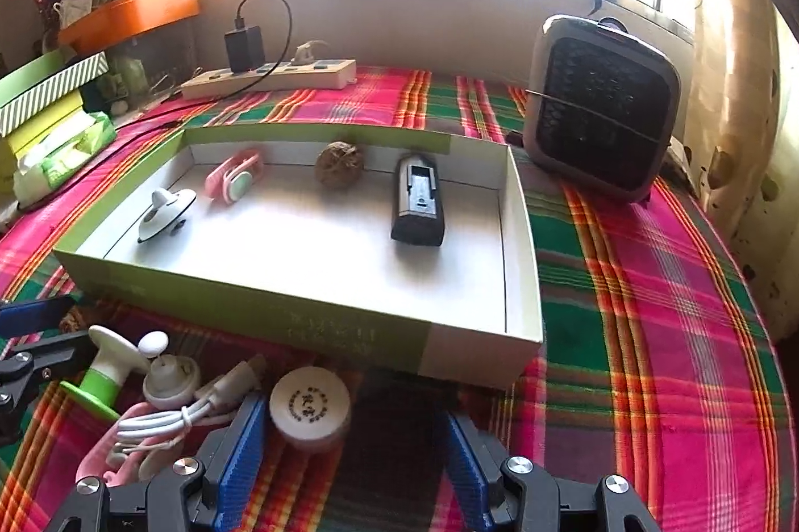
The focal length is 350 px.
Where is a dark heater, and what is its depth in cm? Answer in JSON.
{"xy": [601, 105], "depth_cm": 16.3}
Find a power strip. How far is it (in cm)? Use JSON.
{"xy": [271, 76], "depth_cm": 37.1}
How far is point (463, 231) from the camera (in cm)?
18.2
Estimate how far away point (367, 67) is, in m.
0.441
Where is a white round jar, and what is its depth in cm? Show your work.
Pixel: (309, 406)
Edges: (280, 433), (343, 380)
Span in pixels = √((343 - 280)² + (433 - 380)²) = 82 px
Actual span ≈ 2.7 cm
Depth = focal length × actual span / span in pixels = 350 × 2.7 / 82 = 11.5 cm
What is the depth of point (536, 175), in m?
0.227
